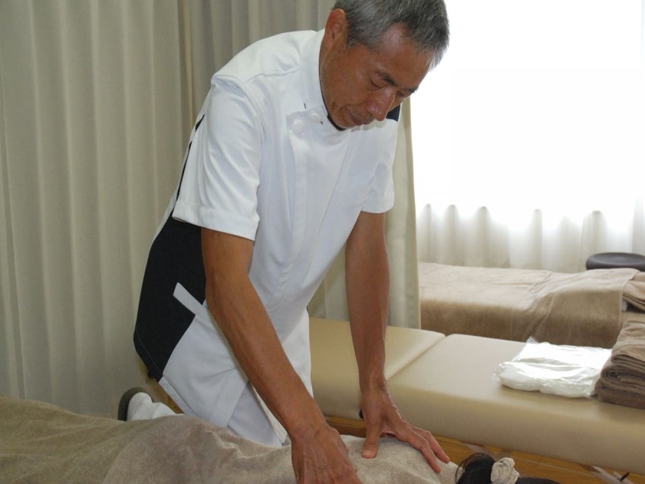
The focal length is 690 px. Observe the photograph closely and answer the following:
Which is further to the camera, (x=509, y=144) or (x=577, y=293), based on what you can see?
(x=509, y=144)

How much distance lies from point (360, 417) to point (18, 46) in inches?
67.3

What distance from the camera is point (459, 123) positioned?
4589 millimetres

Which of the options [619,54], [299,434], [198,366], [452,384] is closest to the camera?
[299,434]

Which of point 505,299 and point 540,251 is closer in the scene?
point 505,299

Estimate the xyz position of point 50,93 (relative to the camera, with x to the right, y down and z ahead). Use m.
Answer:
(-0.99, -0.54, 2.55)

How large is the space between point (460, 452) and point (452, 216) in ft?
7.32

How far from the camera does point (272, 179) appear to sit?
1324 millimetres

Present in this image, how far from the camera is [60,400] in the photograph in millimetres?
2698

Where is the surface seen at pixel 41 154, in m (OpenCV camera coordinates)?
(-1.01, -0.32, 2.53)

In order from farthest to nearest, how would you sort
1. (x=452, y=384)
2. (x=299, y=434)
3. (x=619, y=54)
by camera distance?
(x=619, y=54) > (x=452, y=384) > (x=299, y=434)

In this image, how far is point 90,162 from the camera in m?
2.72

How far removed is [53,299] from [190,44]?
4.40 ft

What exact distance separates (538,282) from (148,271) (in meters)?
2.47

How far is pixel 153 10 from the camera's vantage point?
9.83 ft

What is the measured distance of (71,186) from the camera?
262 centimetres

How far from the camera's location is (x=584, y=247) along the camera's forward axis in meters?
4.29

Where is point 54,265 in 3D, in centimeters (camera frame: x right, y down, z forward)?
(-101, 9, 264)

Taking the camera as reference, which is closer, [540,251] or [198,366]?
[198,366]

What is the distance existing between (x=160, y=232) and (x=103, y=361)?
5.11ft

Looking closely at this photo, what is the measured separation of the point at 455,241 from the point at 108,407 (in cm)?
264

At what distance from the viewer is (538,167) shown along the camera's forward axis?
14.4 ft

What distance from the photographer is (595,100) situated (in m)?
4.18
